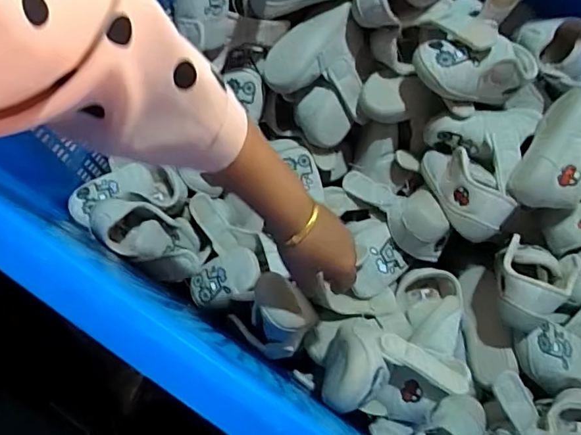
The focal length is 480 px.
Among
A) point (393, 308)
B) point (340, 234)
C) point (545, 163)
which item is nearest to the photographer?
point (340, 234)

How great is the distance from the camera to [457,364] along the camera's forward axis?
0.519 m

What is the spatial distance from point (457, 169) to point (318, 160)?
18.9cm

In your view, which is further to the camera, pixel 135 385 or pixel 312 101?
pixel 312 101

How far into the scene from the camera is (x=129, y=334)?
0.709 ft

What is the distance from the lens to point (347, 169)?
2.288 feet

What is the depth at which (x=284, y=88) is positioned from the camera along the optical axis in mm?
633

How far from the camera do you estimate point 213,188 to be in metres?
0.674

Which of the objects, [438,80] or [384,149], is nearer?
[438,80]

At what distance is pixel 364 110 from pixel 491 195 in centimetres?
19.2

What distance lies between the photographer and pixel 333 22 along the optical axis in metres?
0.619

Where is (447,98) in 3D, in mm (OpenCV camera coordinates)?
(191, -145, 602)

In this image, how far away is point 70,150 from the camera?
57.0cm

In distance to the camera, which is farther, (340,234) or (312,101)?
(312,101)

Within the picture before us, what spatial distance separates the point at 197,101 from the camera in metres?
0.299

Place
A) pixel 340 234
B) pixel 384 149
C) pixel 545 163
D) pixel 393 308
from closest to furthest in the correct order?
pixel 340 234 → pixel 545 163 → pixel 393 308 → pixel 384 149

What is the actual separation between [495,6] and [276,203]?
39.2 cm

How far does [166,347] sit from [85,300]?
0.043 m

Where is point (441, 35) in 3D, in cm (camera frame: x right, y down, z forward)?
(18.1, -21.9, 59.2)

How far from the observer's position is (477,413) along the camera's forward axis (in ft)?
1.864

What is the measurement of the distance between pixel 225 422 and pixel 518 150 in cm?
52.4

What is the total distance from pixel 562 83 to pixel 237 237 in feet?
1.499

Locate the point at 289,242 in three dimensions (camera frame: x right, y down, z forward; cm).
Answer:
(-0.1, 2.0, 40.2)
